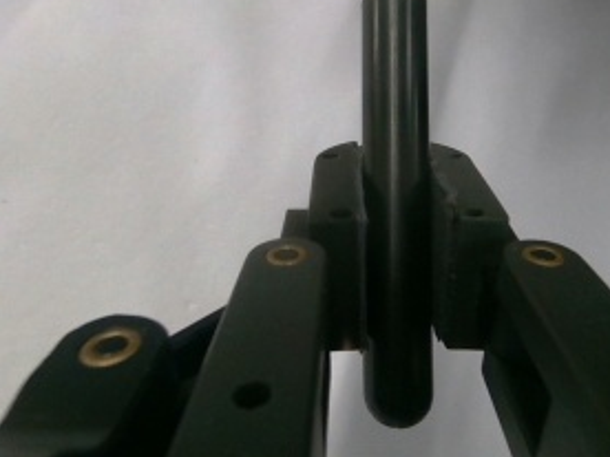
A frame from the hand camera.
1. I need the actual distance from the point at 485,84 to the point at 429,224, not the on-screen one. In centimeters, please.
That's roughly 10.8 centimetres.
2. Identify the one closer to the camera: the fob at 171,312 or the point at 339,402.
I can't tell, because I don't see any fob.
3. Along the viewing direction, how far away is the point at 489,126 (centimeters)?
16.9 centimetres.
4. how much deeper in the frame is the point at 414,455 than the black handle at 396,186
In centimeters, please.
About 4.3 centimetres.
